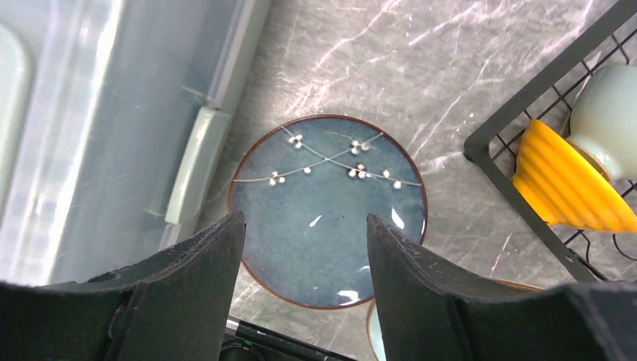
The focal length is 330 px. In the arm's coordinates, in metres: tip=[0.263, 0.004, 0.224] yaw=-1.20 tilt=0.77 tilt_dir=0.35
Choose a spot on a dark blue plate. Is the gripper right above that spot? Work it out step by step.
Dark blue plate: pixel (326, 172)
Spot straight below the gripper: (309, 176)
Gap right in the image ~ 0.019 m
Gap up in the image ~ 0.004 m
Image right, in the arm's axes = (cos(yaw), sin(yaw)) = (cos(-1.20), sin(-1.20)) = (0.362, -0.932)
Image up, in the arm's axes = (-sin(yaw), cos(yaw)) = (0.932, 0.362)
Move = gap right * image right + gap up * image up = 0.019 * (0.362, -0.932) + 0.004 * (0.932, 0.362) = (0.011, -0.016) m
Goal = tip + move = (0.263, 0.004) + (0.011, -0.016) = (0.274, -0.012) m
Distance to move = sqrt(0.011**2 + (-0.016)**2) = 0.019 m
Lined up (within 0.02 m)? 0.019 < 0.02, so yes
